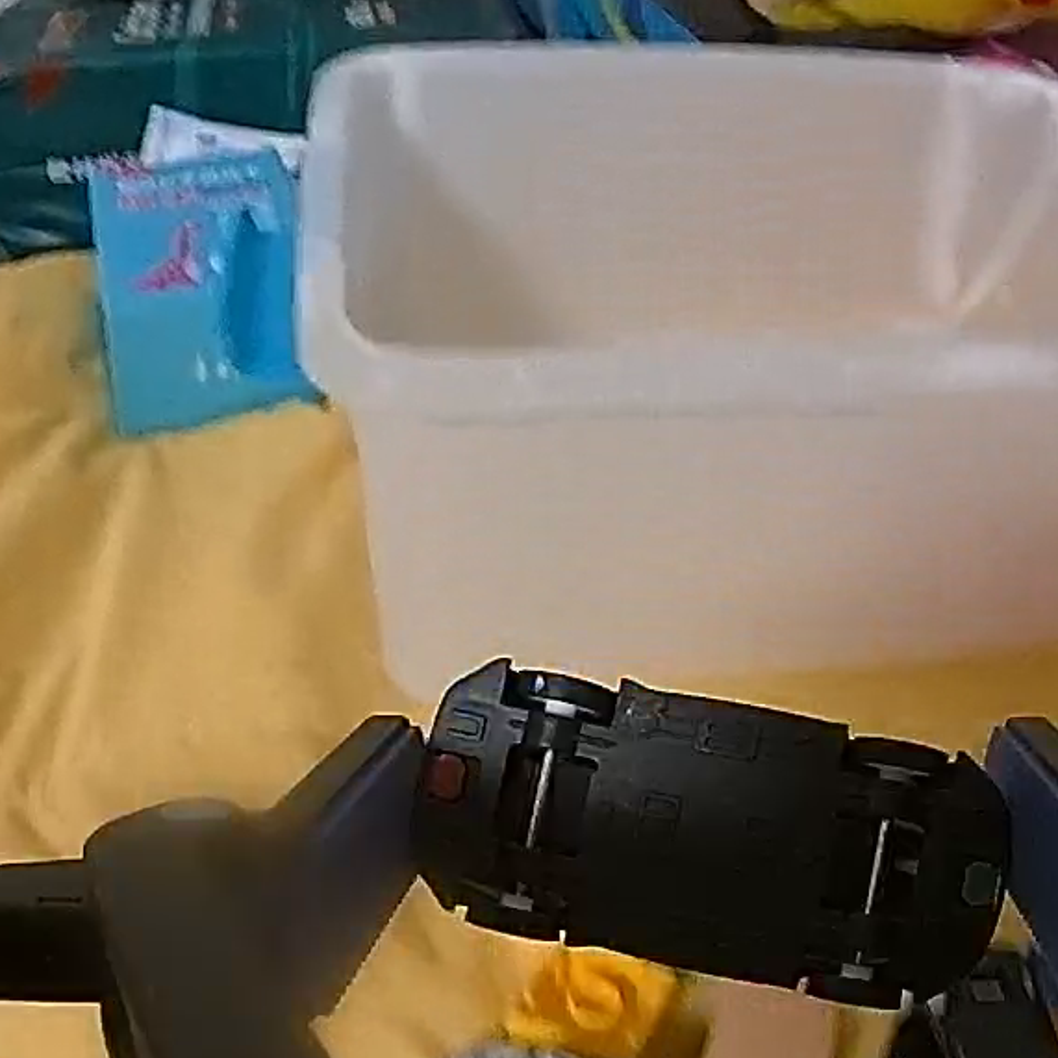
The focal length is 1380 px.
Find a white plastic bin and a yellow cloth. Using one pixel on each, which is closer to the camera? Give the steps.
White plastic bin: pixel (710, 360), depth ≈ 32.5 cm
Yellow cloth: pixel (12, 627), depth ≈ 38.9 cm
Compare the depths: 32.5 < 38.9
Closer: white plastic bin
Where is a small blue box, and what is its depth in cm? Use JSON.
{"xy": [226, 360], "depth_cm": 47.1}
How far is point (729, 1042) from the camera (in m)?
0.30
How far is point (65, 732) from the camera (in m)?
0.37
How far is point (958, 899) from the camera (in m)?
0.13
